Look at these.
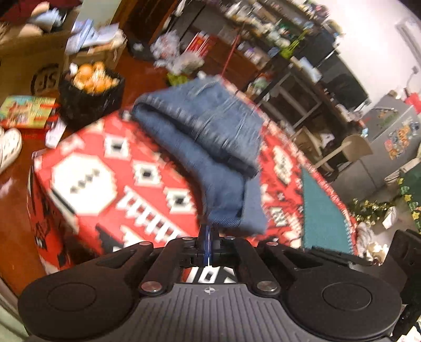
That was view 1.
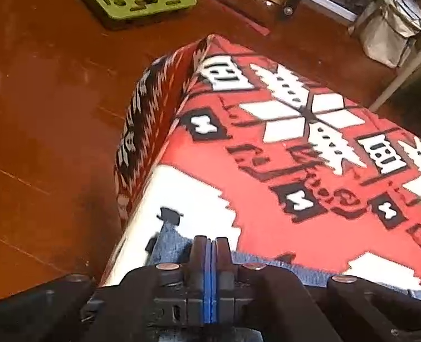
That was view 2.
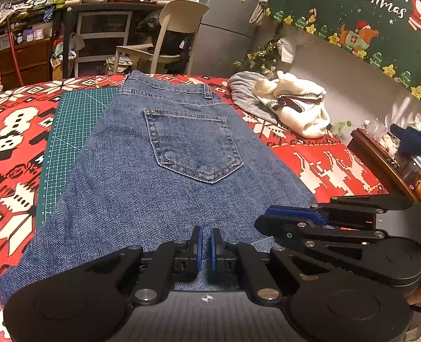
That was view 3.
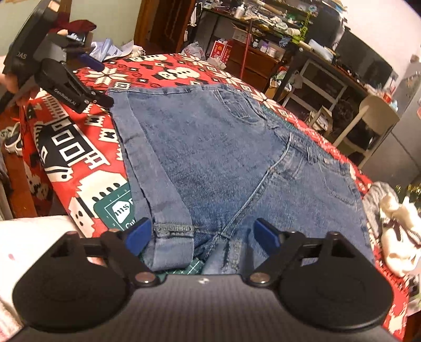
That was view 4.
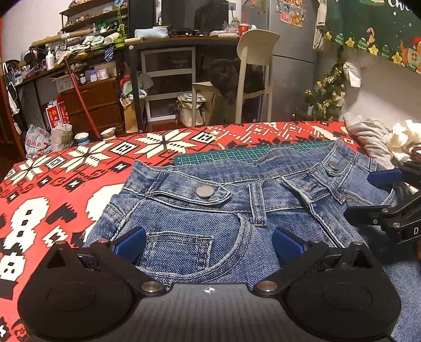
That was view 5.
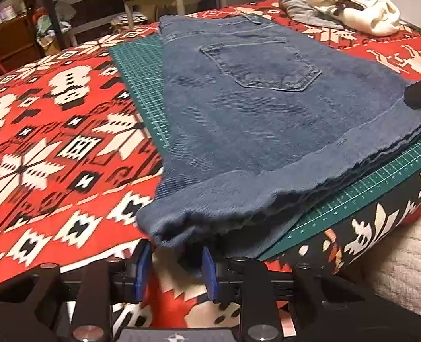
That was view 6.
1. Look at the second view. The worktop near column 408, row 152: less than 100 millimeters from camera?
no
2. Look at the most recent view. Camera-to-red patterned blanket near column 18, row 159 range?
The red patterned blanket near column 18, row 159 lies at roughly 265 millimeters from the camera.
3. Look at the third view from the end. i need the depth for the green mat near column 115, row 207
Measured from the camera, the green mat near column 115, row 207 is 178 millimeters away.
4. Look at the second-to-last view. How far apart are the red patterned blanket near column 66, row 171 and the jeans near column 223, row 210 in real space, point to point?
Measured in 3D, the distance from the red patterned blanket near column 66, row 171 to the jeans near column 223, row 210 is 237 millimeters.
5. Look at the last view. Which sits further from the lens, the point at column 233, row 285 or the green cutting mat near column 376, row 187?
Between the point at column 233, row 285 and the green cutting mat near column 376, row 187, the one that lies farther from the camera is the green cutting mat near column 376, row 187.
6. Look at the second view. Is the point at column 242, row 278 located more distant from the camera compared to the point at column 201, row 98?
no
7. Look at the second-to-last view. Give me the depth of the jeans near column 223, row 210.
Seen from the camera, the jeans near column 223, row 210 lie at a depth of 167 millimeters.
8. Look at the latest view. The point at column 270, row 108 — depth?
The depth of the point at column 270, row 108 is 265 millimeters.
